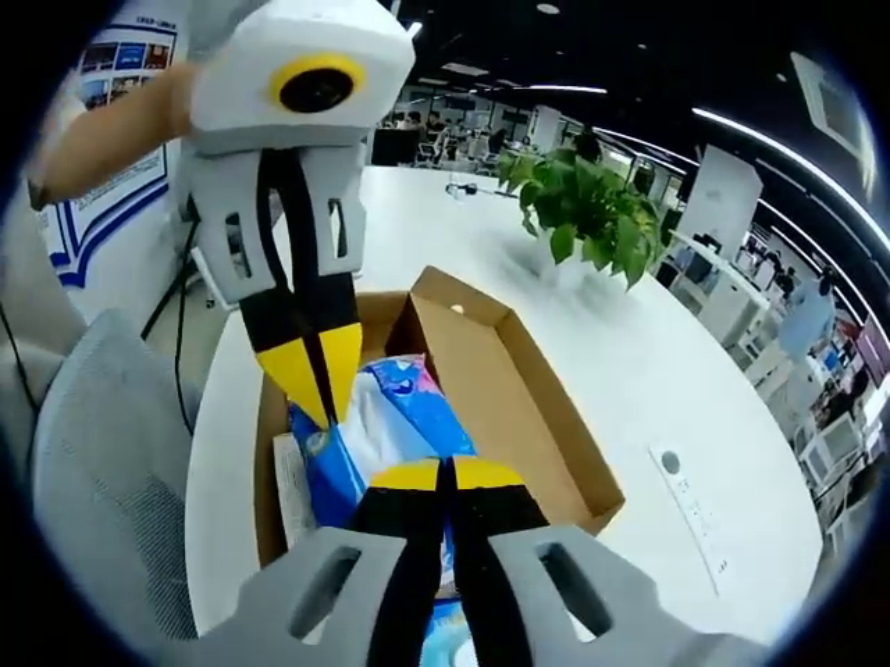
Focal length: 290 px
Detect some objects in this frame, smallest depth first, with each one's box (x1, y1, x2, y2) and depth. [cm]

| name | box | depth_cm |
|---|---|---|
| cardboard box | [256, 267, 624, 566] | 30.8 |
| green potted plant | [499, 149, 663, 289] | 46.4 |

